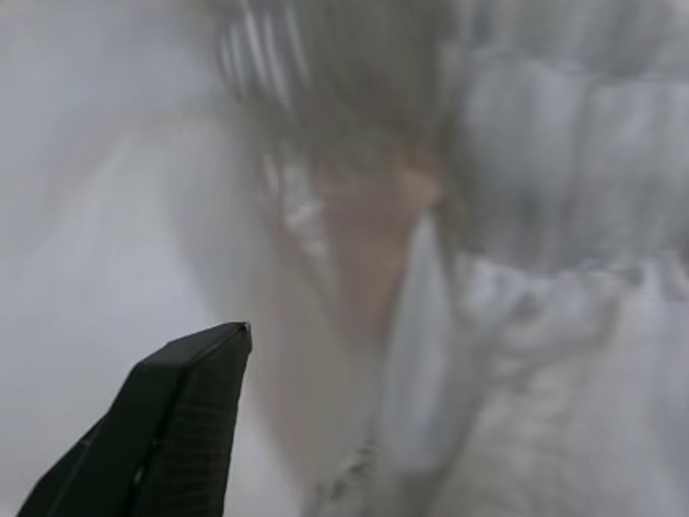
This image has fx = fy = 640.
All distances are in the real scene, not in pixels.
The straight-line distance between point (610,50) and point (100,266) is 6.3 inches.
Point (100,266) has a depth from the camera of 7.3 inches.
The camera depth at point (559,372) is 2.5 inches.
